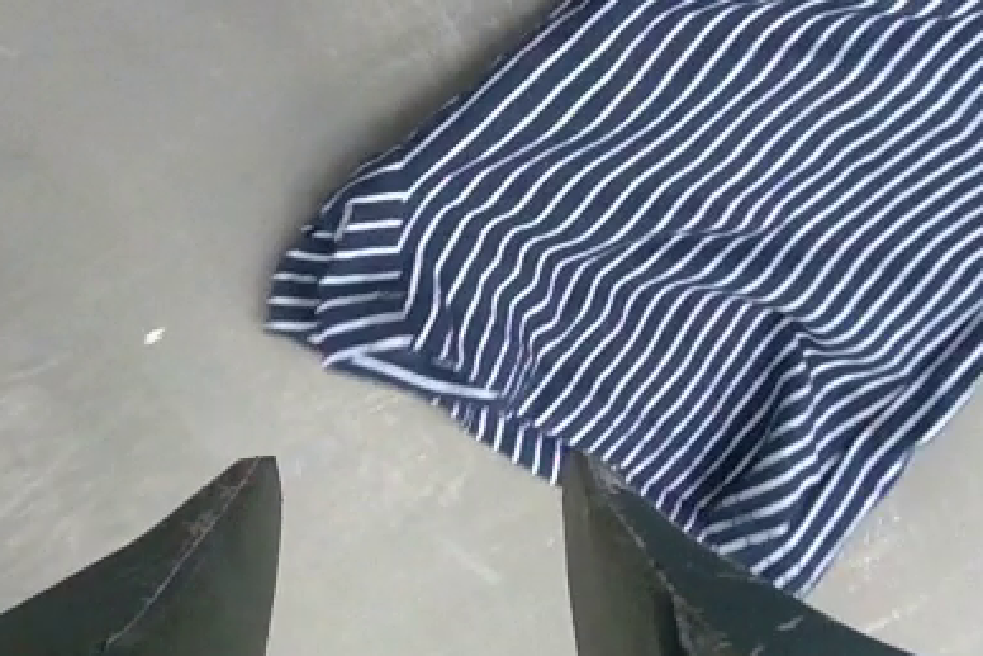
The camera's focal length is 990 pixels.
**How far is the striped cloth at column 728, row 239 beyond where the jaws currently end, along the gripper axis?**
12.2 centimetres

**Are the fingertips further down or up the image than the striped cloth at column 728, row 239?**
Down

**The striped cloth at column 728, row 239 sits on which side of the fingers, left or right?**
Right

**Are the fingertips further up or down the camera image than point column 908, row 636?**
Up

